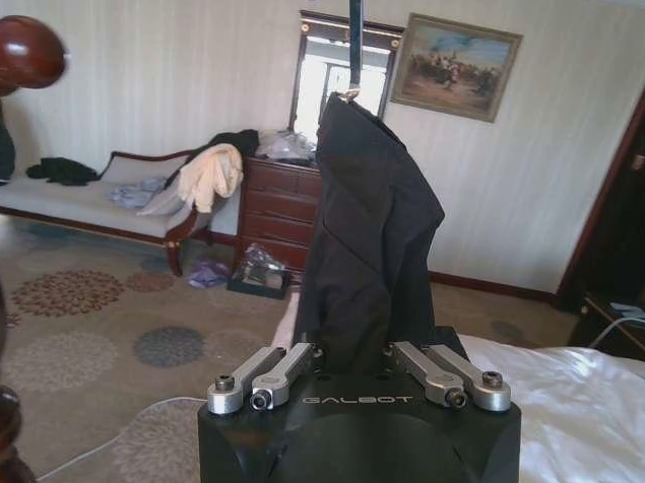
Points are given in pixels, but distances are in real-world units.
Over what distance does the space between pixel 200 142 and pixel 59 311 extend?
1681 mm

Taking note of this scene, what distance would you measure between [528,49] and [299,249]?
7.324 ft

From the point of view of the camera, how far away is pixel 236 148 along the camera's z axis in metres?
2.675

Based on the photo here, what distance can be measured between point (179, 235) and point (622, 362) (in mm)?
2515

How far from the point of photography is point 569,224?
330.9 centimetres

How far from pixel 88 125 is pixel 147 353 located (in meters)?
2.261

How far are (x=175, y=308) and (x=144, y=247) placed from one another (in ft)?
3.184

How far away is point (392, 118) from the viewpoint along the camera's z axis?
313.3 centimetres

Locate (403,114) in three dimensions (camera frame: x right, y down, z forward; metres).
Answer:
(0.633, -0.994, 3.124)

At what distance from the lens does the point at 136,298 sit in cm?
251.8

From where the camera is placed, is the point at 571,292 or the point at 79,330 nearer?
the point at 79,330

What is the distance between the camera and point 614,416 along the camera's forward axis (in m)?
1.235

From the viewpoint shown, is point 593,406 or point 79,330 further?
point 79,330

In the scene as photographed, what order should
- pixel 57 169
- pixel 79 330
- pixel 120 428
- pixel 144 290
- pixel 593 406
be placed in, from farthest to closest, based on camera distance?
pixel 57 169 > pixel 144 290 > pixel 79 330 > pixel 120 428 > pixel 593 406

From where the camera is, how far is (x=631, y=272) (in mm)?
3133

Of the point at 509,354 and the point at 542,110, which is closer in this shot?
the point at 509,354

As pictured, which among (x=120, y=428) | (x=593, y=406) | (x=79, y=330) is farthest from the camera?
(x=79, y=330)

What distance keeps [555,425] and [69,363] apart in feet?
6.685

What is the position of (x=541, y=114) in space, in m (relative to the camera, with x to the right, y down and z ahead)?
(1.680, -0.977, 3.049)

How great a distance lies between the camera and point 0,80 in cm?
18.7

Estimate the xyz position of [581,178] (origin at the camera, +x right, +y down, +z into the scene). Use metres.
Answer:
(2.075, -0.509, 3.179)

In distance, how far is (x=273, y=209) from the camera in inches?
116.18

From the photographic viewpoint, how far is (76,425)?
1585 mm
